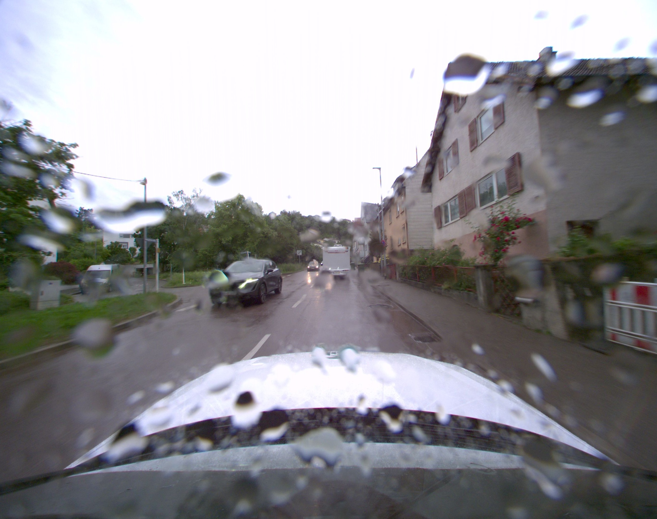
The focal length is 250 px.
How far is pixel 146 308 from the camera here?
7.35 metres

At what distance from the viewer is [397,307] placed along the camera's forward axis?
7570mm

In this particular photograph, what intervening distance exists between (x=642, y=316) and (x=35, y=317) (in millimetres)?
11894

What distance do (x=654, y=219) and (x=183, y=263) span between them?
43302 millimetres

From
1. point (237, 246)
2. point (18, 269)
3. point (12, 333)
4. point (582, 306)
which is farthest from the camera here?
point (237, 246)

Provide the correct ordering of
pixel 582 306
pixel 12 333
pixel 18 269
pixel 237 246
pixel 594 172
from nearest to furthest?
pixel 582 306, pixel 12 333, pixel 594 172, pixel 18 269, pixel 237 246

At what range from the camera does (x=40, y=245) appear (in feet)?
36.8

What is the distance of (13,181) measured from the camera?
9.42 m

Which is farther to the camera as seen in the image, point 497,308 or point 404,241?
point 404,241

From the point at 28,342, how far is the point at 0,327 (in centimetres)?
187

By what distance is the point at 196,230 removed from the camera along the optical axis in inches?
1611

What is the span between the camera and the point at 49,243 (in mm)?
10706

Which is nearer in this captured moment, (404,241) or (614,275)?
(614,275)

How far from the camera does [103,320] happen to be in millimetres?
5898

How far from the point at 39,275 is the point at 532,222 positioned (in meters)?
33.6

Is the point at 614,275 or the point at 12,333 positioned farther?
the point at 12,333

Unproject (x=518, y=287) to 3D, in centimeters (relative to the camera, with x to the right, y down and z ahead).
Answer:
(374, 59, 495)

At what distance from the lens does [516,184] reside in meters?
8.24

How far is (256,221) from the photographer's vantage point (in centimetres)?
4179

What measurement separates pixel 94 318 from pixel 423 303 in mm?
8647

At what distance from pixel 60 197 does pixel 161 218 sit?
4518 centimetres

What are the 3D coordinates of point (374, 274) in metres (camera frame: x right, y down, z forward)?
(3.78, 1.47, 22.34)

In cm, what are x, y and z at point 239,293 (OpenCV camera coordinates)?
(-328, 124, 867)
